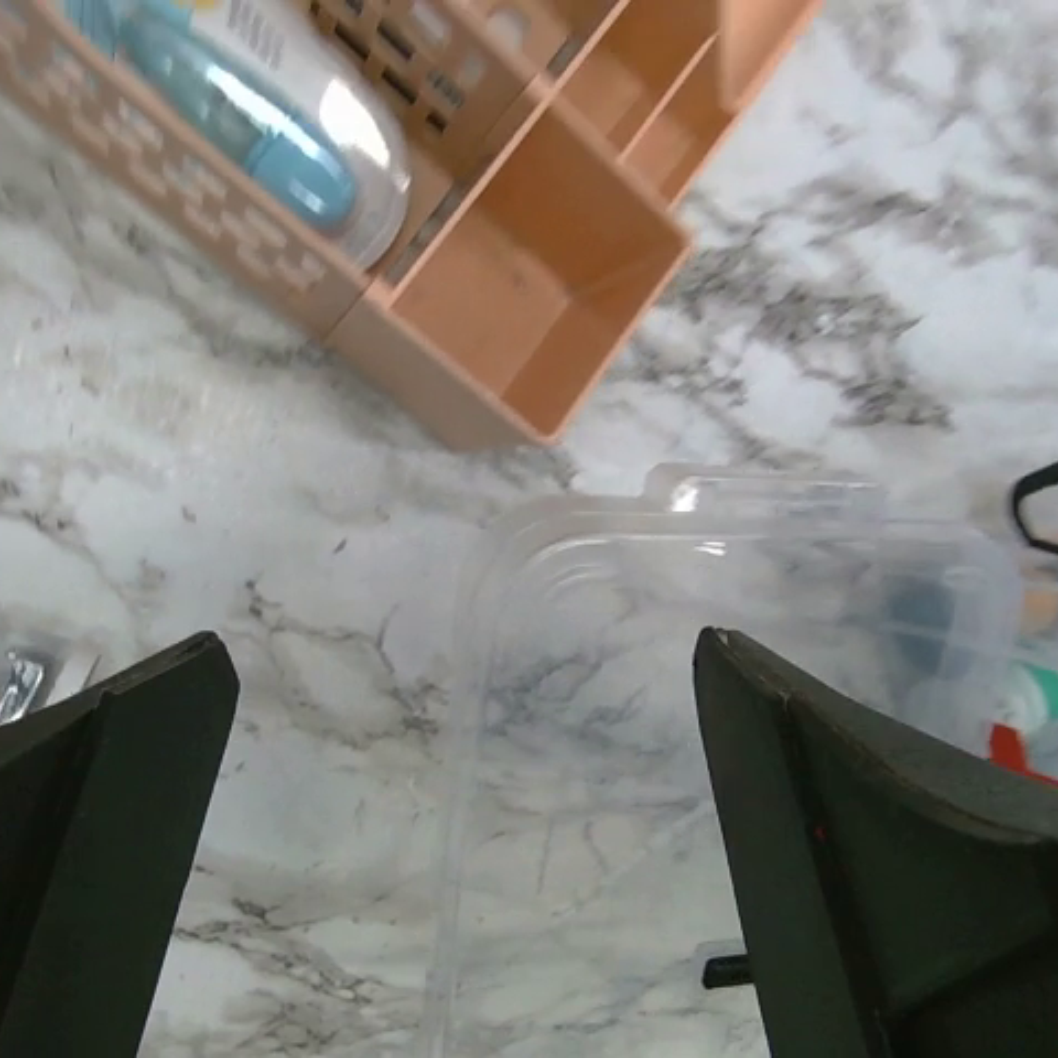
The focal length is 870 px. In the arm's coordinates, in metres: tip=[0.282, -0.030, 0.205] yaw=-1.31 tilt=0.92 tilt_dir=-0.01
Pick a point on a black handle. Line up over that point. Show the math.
Black handle: pixel (1052, 474)
Going straight down, the gripper lands at: (317, 588)
Offset right in the picture ≈ 0.366 m
Offset up in the picture ≈ 0.050 m
Picture right, in the arm's axes = (cos(yaw), sin(yaw)) = (cos(-1.31), sin(-1.31)) = (0.258, -0.966)
Picture up, in the arm's axes = (-sin(yaw), cos(yaw)) = (0.966, 0.258)
Move = offset right * picture right + offset up * picture up = 0.366 * (0.258, -0.966) + 0.050 * (0.966, 0.258) = (0.143, -0.341) m
Goal = tip + move = (0.282, -0.030) + (0.143, -0.341) = (0.425, -0.371) m
Length of the move = sqrt(0.143^2 + (-0.341)^2) = 0.370 m
Already lined up (within 0.02 m)? 0.370 >= 0.02, so no
